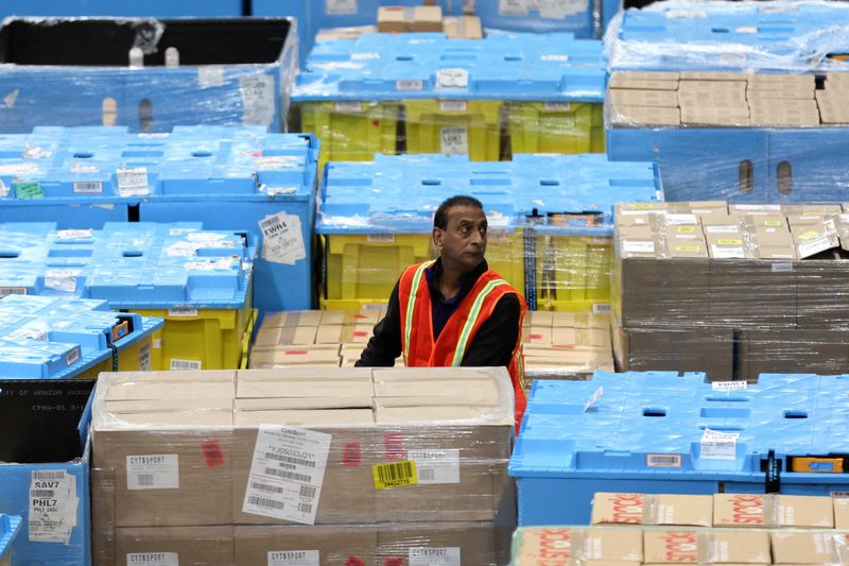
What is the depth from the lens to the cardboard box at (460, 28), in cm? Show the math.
Edges: (442, 27), (482, 27)
Actual span parallel to the image plane ≈ 28.9 cm
Span in pixels = 482 - 442 = 40 px
Focal length ≈ 3430 px
Distance from the camera = focal length × actual span / span in pixels = 3430 × 28.9 / 40 = 2478.2 cm
